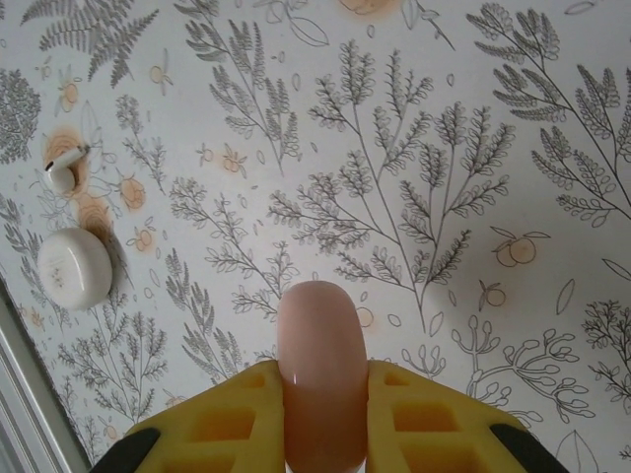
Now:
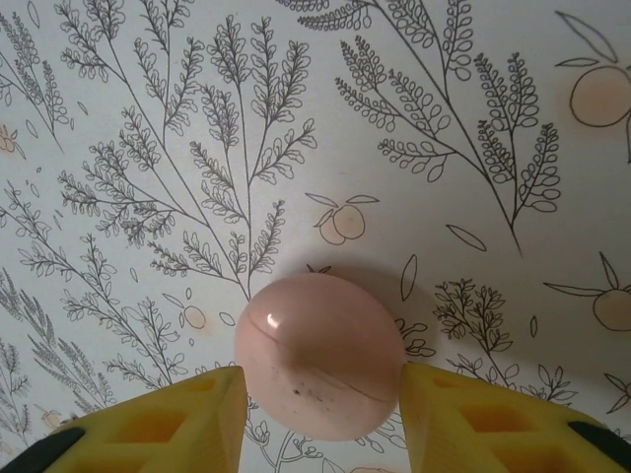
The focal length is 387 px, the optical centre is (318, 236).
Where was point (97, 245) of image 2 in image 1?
[287, 251]
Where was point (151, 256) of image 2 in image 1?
[337, 263]
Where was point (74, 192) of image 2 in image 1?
[281, 207]
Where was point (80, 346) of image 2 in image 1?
[236, 336]
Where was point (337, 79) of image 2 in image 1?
[533, 151]
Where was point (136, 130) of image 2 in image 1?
[356, 167]
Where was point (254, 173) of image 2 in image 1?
[450, 208]
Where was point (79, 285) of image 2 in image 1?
[256, 282]
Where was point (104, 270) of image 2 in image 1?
[286, 271]
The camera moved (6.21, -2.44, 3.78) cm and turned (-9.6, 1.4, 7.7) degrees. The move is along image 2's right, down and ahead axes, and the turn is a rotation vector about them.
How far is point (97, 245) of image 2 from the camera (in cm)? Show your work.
In image 1: (287, 251)
Lens distortion: small
With the camera's turn undone = (287, 251) rotated by (9.6, -1.4, -7.7) degrees = (275, 191)
Disparity in x = 275 - 97 = 178 px
Pixels from centre = 275 - 318 = -43 px
Depth = (focal length * move right - pixels from centre * move ahead) / disparity = (387 * 6.21 - (-43) * 3.78) / 178 = (2403.27 - (-162.54)) / 178 = 2565.81 / 178 = 14.4 cm
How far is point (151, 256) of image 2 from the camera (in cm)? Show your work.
In image 1: (337, 263)
Lens distortion: small
With the camera's turn undone = (337, 263) rotated by (9.6, -1.4, -7.7) degrees = (327, 196)
Disparity in x = 327 - 151 = 176 px
Pixels from centre = 327 - 318 = 9 px
Depth = (focal length * move right - pixels from centre * move ahead) / disparity = (387 * 6.21 - 9 * 3.78) / 176 = (2403.27 - 34.02) / 176 = 2369.25 / 176 = 13.5 cm
